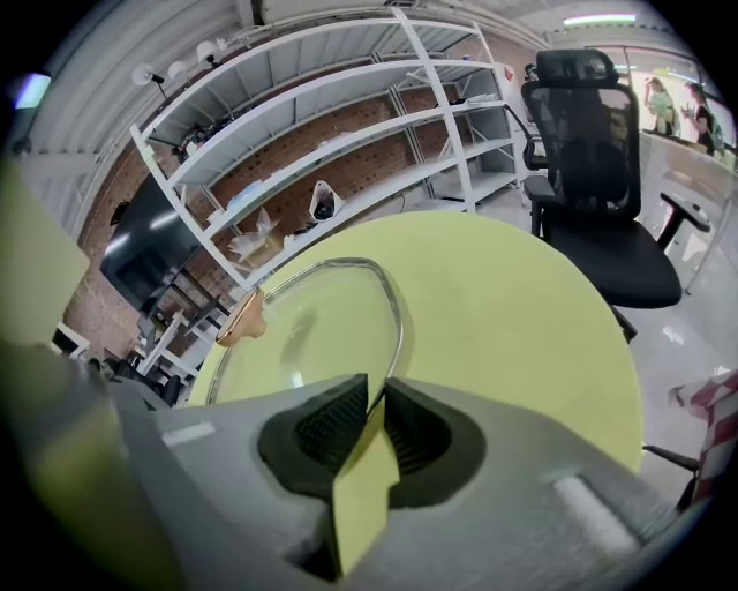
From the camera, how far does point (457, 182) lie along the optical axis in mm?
1939

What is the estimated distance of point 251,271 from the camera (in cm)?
116.1

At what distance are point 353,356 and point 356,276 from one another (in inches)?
4.50

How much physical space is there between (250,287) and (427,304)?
1.351 metres

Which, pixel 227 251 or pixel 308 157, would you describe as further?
pixel 227 251

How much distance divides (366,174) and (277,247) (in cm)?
120.1

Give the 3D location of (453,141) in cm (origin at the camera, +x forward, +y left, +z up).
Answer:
(111.4, -66.4, 123.3)

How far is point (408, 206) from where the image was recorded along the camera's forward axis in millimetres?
1920

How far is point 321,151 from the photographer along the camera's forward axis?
87.6 cm

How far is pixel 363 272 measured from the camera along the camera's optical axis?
0.228 metres

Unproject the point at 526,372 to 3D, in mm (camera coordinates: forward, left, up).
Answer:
(81, -95, -51)

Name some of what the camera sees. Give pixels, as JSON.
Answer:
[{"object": "black office chair", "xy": [594, 151]}]

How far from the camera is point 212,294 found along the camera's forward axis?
1.531m

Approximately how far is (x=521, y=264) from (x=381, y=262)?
6.35 inches

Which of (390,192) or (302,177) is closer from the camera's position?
(390,192)

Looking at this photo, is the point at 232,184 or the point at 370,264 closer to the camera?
the point at 370,264

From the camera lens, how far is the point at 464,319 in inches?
5.01

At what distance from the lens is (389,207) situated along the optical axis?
1.835 metres
